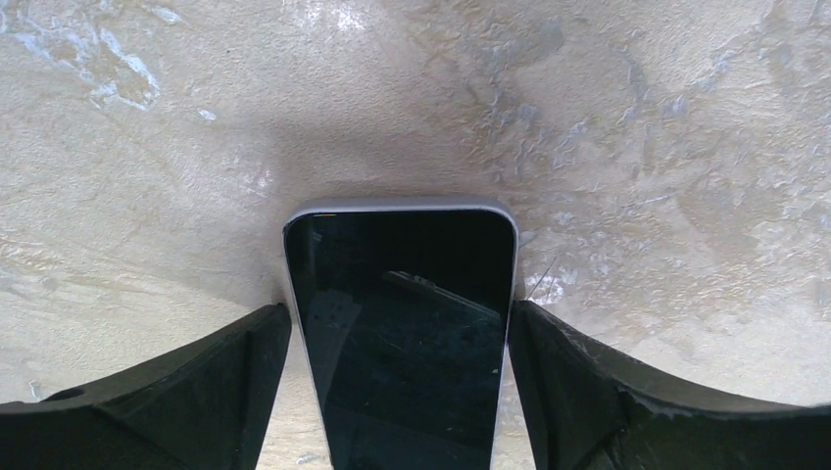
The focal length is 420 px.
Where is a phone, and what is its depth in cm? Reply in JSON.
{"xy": [402, 263], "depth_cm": 13.1}
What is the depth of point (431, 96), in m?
0.115
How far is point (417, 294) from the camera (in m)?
0.137
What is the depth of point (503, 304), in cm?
13.9
